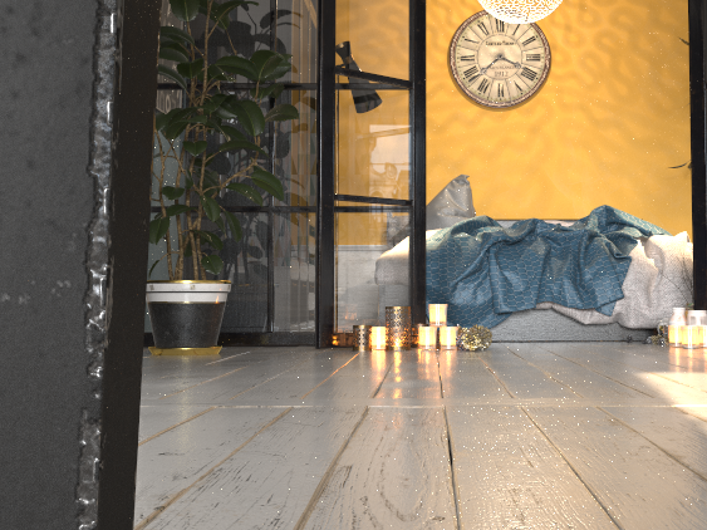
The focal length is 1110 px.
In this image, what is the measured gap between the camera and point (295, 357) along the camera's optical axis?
169 inches

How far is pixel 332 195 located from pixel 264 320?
0.77 m

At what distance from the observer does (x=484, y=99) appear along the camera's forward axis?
778 centimetres

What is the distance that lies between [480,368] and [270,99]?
2.17 metres

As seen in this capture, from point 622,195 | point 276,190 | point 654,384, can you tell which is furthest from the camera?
point 622,195

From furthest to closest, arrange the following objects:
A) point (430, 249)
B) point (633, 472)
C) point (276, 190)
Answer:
1. point (430, 249)
2. point (276, 190)
3. point (633, 472)

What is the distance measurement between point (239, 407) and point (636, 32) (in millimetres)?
6202

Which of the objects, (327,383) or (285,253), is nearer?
(327,383)

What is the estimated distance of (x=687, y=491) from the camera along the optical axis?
1.27 metres

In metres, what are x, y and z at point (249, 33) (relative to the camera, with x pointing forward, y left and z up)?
(5.25, 0.49, 1.09)

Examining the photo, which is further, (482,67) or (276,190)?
(482,67)

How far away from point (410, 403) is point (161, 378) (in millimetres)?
1009

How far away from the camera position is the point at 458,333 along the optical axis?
15.9 ft

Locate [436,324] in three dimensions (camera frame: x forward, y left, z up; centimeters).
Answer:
(476, -36, -25)

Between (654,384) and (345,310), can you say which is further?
(345,310)

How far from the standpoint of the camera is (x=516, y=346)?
16.9ft

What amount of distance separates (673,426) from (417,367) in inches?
67.9

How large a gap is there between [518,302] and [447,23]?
3.07 metres

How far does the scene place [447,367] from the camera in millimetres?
3607

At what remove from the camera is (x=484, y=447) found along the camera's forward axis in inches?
65.8

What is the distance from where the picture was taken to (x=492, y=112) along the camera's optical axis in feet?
25.6

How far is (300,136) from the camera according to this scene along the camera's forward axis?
522 centimetres

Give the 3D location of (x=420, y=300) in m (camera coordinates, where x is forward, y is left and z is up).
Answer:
(5.13, -0.31, -0.16)
